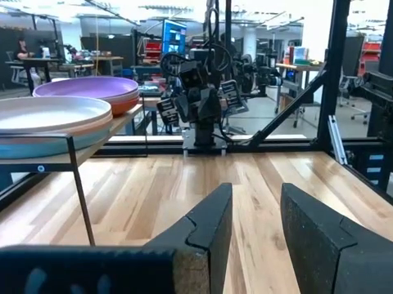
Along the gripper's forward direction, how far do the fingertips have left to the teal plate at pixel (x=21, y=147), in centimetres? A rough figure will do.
19 cm
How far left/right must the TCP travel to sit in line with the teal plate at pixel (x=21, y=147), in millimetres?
256 mm left
